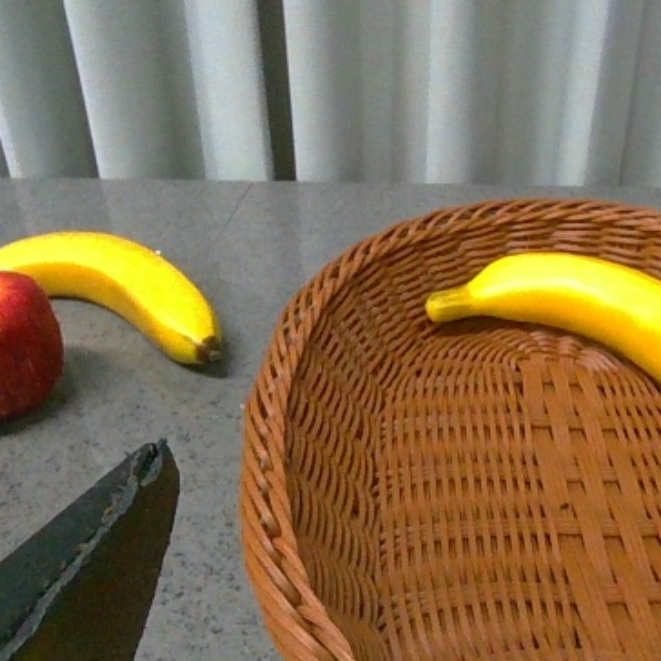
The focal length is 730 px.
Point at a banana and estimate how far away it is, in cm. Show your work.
Position in the image: (109, 271)
Opposite edges: (101, 303), (132, 239)
Apparent span = √((132 − 101)² + (303 − 239)²) = 71 px
Physical span ≈ 4.2 cm
Distance = focal length × physical span / apparent span = 730 × 4.2 / 71 = 43.2 cm
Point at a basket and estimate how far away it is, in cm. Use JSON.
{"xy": [493, 529], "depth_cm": 28.0}
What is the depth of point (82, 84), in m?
0.598
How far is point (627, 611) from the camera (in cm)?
24.9
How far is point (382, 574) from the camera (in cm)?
26.0
